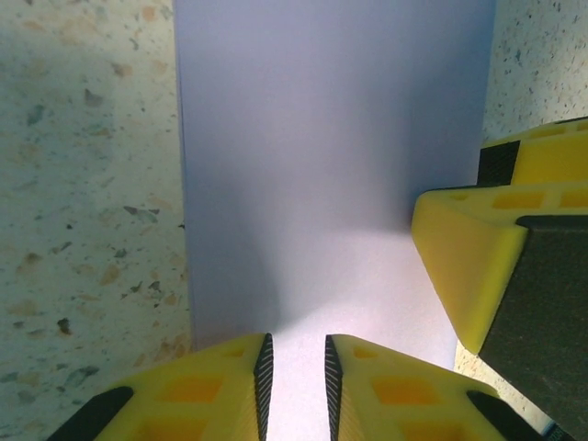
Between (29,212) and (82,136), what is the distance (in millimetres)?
16

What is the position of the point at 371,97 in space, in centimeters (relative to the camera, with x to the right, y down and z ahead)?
(2.2, -3.4, 10.0)

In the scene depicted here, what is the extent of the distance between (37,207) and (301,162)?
5.7 cm

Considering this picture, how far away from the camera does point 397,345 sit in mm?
137

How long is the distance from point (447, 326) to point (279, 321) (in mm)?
92

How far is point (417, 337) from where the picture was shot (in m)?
0.144

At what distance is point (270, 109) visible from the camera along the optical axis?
8.3 centimetres

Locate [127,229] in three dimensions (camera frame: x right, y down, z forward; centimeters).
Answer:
(-3.3, 0.2, 7.1)

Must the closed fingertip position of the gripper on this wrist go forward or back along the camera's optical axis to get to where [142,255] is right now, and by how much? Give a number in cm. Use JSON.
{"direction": "back", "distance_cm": 1.9}

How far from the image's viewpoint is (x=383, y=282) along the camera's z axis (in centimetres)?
12.3

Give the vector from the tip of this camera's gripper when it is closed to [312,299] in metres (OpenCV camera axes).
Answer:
(0.004, -0.011, 0.013)

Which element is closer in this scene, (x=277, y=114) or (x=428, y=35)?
(x=277, y=114)

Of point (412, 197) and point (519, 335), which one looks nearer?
point (519, 335)

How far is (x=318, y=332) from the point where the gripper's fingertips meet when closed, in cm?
1.8

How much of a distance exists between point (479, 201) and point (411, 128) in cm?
3.7

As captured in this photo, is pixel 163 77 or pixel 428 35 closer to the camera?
pixel 163 77

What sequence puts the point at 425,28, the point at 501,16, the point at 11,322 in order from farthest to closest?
the point at 501,16 > the point at 425,28 > the point at 11,322

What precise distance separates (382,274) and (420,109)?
5.5 centimetres

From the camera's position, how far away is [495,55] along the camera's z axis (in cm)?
13.1

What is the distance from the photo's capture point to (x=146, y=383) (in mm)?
65

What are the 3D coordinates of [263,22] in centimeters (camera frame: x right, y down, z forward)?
(-0.7, -4.3, 7.7)

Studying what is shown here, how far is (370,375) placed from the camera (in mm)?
68

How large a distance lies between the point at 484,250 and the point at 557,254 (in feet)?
0.043

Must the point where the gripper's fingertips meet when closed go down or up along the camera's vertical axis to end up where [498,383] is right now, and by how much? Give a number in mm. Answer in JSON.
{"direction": "down", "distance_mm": 65}

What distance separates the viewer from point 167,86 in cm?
6.9

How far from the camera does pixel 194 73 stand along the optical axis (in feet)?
0.234

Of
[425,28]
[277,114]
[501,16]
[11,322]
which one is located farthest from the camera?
[501,16]
